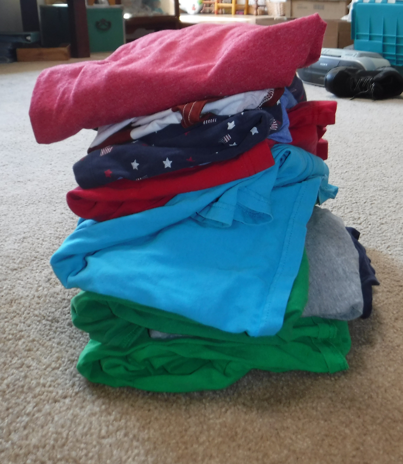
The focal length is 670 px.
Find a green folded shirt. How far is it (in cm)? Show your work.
Pixel: (201, 344)
Opposite edges: (85, 347), (349, 344)
Size in the image = √((349 − 85)² + (347 − 344)²) = 264 px
Actual size ≈ 24.2 cm
Depth = focal length × actual size ÷ size in the image = 670 × 24.2 ÷ 264 = 61.4 cm
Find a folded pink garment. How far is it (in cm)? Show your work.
Pixel: (170, 74)
Opposite edges: (29, 111), (323, 32)
Size in the image = √((323 − 29)² + (111 − 32)²) = 304 px
Actual size ≈ 27.3 cm
Depth = focal length × actual size ÷ size in the image = 670 × 27.3 ÷ 304 = 60.2 cm
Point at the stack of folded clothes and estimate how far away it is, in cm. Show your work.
Pixel: (202, 209)
Opposite edges: (172, 31), (233, 382)
Size in the image = √((233 − 172)² + (382 − 31)²) = 356 px
Actual size ≈ 32.6 cm
Depth = focal length × actual size ÷ size in the image = 670 × 32.6 ÷ 356 = 61.4 cm
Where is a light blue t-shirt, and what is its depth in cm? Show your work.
Pixel: (208, 248)
Opposite edges: (64, 283), (335, 193)
Size in the image = √((335 − 64)² + (283 − 193)²) = 286 px
Actual size ≈ 26.3 cm
Depth = focal length × actual size ÷ size in the image = 670 × 26.3 ÷ 286 = 61.6 cm
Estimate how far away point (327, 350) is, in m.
0.624
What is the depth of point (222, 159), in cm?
61.0
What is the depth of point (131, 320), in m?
0.617
